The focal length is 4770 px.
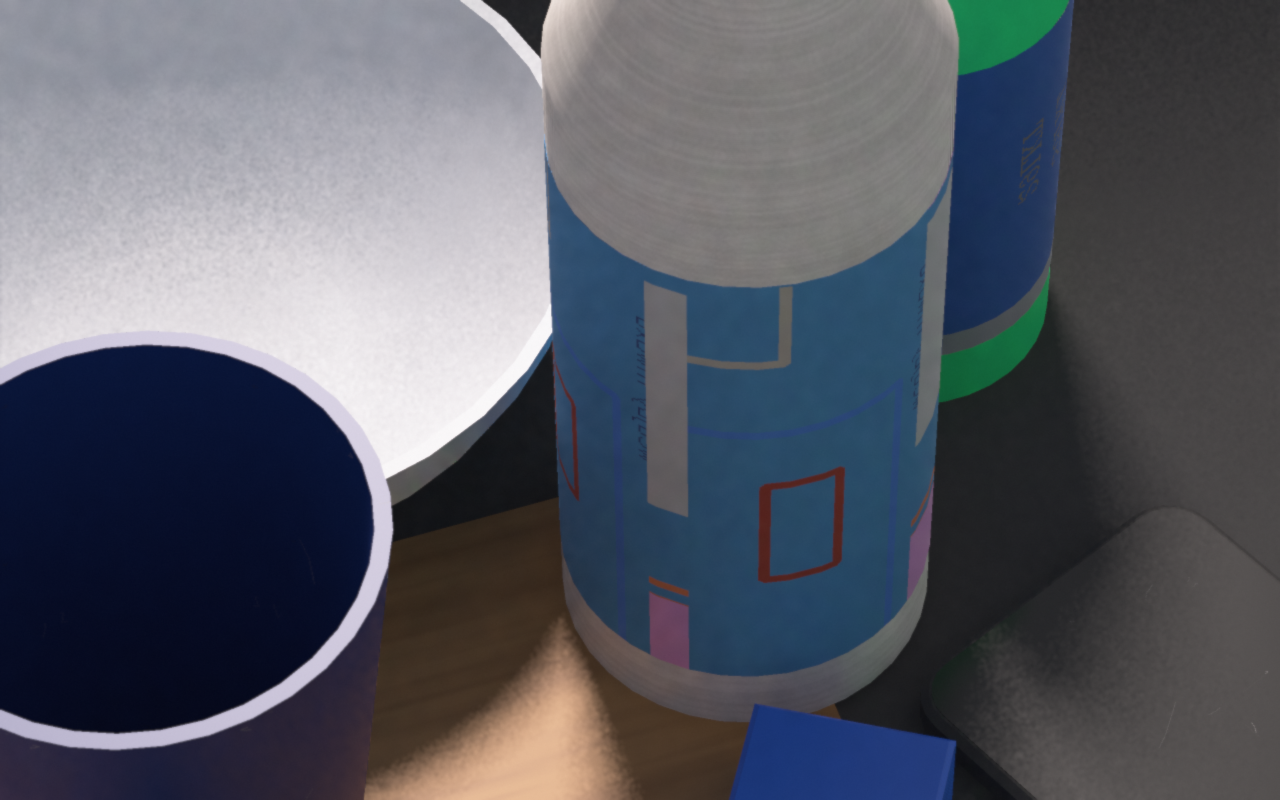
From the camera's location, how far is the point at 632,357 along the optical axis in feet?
2.675

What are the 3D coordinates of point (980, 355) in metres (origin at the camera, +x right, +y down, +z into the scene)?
(0.067, -0.009, 0.934)

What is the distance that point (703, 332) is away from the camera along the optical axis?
31.55 inches

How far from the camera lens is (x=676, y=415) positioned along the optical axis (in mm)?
822

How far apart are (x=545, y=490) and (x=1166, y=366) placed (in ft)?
0.414

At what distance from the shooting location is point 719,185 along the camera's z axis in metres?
0.773

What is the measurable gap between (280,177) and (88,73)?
44mm

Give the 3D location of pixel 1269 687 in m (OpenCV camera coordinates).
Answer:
(0.117, 0.053, 0.888)

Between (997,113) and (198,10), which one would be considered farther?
(198,10)

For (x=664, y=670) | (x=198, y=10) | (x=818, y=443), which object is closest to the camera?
(x=818, y=443)

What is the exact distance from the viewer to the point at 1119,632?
0.896 m

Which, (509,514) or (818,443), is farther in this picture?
(509,514)

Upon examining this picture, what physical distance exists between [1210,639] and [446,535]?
147 mm

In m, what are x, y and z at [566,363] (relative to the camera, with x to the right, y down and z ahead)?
(-0.013, -0.006, 0.840)

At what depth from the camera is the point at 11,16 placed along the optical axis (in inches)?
37.46

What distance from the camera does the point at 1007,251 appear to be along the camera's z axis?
0.913 m

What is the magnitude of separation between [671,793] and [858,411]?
95 mm

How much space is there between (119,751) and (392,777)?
5.25 inches

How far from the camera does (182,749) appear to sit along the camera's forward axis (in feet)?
2.490

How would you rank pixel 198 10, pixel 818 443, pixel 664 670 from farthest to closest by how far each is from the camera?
pixel 198 10
pixel 664 670
pixel 818 443

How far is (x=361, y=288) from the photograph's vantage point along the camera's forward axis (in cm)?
95.1

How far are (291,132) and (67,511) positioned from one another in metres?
0.157
